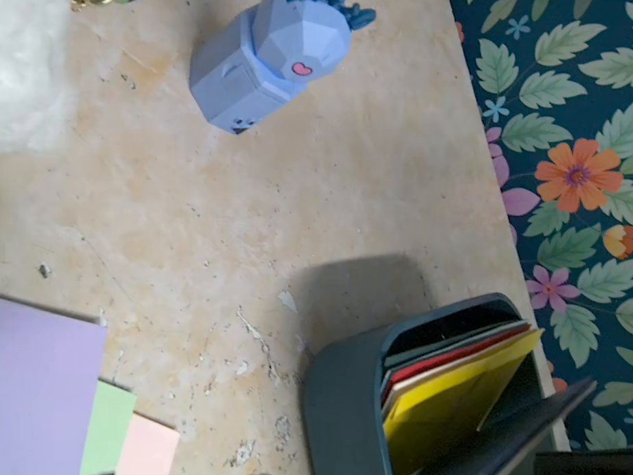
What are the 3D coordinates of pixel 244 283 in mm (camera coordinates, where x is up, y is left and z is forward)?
(-29, 51, 306)

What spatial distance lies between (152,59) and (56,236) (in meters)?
0.135

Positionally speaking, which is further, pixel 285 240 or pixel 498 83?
pixel 498 83

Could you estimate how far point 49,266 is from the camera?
0.665 ft

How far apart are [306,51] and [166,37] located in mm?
103

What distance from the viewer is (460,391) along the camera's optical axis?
353mm

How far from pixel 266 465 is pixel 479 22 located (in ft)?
2.322

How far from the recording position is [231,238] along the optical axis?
305 mm

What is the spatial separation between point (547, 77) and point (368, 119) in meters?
0.374

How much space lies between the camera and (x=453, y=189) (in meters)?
0.606

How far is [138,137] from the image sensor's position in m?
0.261

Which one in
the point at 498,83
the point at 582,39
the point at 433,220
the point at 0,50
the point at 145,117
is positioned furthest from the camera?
the point at 498,83

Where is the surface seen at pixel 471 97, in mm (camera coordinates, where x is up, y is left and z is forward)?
(182, -198, 716)

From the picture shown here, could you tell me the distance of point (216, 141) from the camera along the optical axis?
0.313 m

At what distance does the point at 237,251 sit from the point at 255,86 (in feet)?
0.330

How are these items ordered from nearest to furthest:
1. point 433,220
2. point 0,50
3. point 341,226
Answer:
point 0,50 → point 341,226 → point 433,220

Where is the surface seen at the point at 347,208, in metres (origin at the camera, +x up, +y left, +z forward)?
(0.024, -0.021, 0.422)

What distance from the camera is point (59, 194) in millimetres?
214

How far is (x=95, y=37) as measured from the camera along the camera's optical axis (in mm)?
251

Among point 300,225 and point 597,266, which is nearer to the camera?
point 300,225

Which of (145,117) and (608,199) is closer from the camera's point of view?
(145,117)

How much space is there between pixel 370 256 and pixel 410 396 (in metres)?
0.158

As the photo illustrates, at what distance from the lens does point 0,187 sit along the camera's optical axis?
7.50 inches
